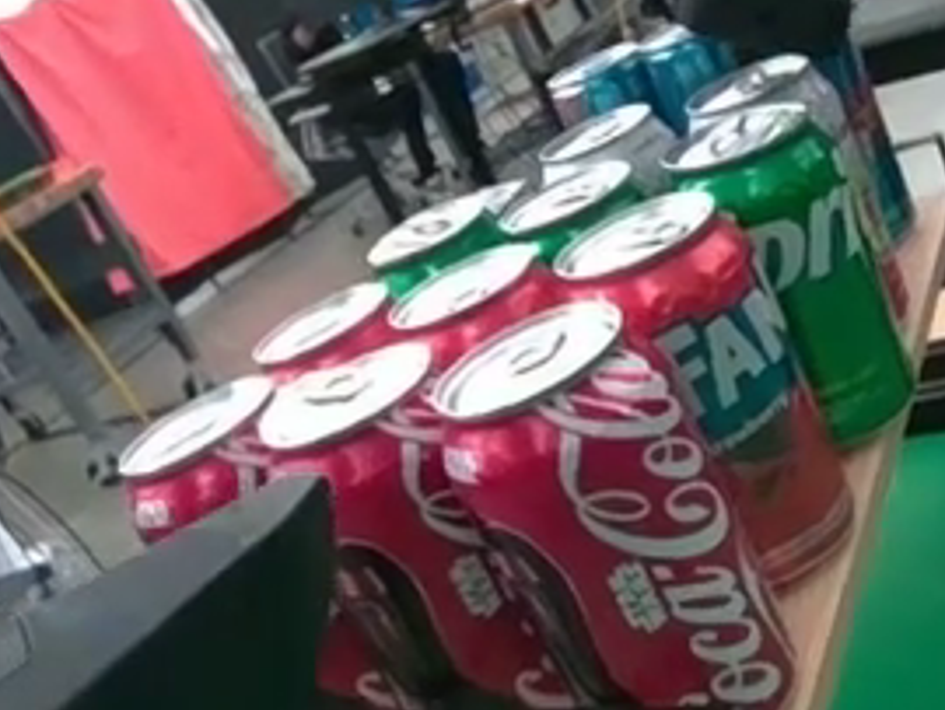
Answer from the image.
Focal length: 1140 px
**To slide the green can near column 761, row 159 toward the silver lid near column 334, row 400, which way do I push it, left or right, from the camera's view?**
left

**Camera's view: is rightward or leftward the way to push the silver lid so it ends up touching the green can near column 761, row 159?**
rightward

**Suppose the picture is drawn on a screen starting at its top row. Which shows up first, the red Coca-Cola can near column 582, row 470 or the green can near column 761, row 159?**
the green can

